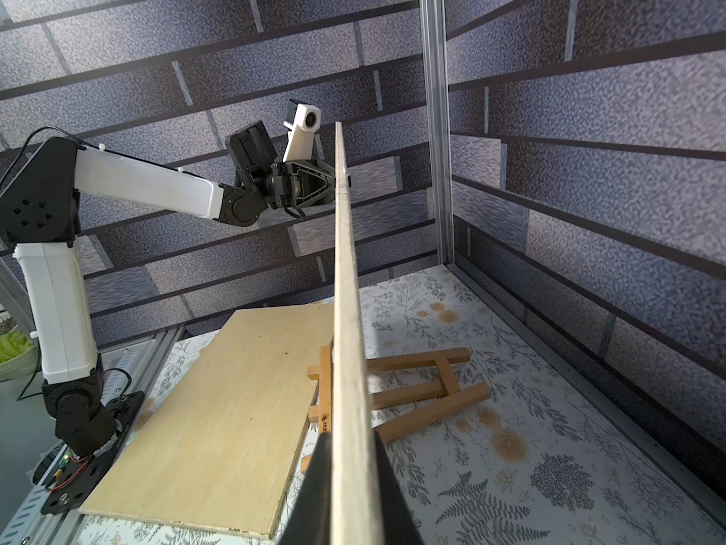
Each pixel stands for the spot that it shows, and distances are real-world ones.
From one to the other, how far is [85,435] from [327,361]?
392mm

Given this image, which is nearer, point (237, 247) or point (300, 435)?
point (300, 435)

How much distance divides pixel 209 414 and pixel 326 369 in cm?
21.1

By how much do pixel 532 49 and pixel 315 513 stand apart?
0.57 metres

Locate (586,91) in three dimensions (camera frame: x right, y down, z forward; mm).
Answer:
(272, -207, 389)

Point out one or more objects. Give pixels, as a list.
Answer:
- board [343, 284]

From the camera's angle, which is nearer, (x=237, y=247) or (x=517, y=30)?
(x=517, y=30)

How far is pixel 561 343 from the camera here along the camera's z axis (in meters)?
0.53

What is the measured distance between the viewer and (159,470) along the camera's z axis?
1.416ft

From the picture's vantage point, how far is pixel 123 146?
1.948 ft

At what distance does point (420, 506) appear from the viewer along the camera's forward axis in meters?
0.36

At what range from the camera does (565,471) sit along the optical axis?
0.36 metres

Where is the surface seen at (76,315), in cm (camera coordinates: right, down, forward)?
(-41.3, 5.7, 41.4)

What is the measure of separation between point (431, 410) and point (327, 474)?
0.40 meters

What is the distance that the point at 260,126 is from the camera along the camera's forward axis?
0.49 m

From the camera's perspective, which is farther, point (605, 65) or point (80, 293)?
point (80, 293)

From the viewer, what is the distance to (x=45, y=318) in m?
0.39

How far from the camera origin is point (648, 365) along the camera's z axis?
1.294 ft
